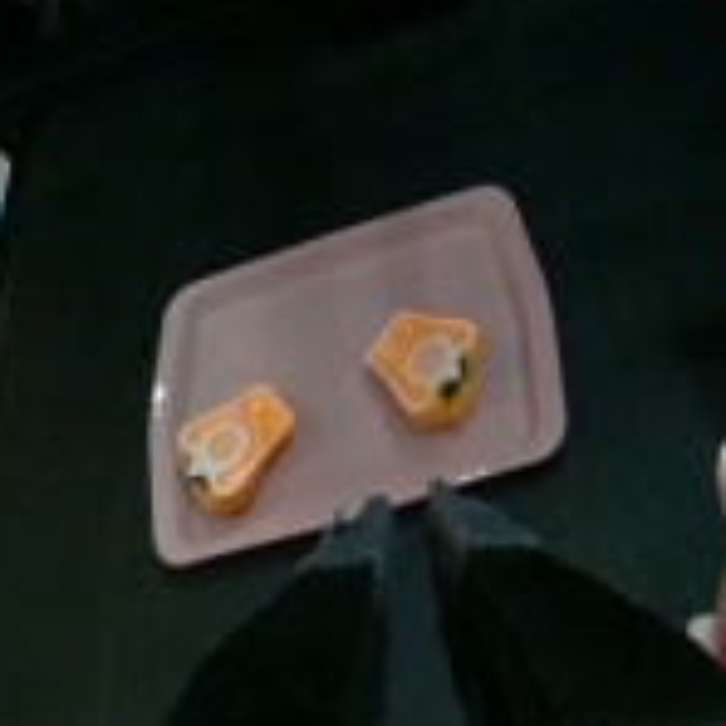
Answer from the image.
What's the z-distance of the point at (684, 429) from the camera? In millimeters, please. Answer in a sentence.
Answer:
The z-distance from the camera to the point at (684, 429) is 378 mm.
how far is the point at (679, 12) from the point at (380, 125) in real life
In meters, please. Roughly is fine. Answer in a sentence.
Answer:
The Euclidean distance from the point at (380, 125) to the point at (679, 12) measures 0.21 m.
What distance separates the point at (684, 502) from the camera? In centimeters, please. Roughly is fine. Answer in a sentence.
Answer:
Along the camera's viewing axis, the point at (684, 502) is 36 cm out.
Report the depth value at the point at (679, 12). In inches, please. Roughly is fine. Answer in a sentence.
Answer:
From where the picture was taken, the point at (679, 12) is about 21 in away.
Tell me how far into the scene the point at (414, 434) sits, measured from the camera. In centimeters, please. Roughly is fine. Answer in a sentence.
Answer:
From where the picture was taken, the point at (414, 434) is about 41 cm away.
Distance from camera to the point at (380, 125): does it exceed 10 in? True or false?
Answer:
true
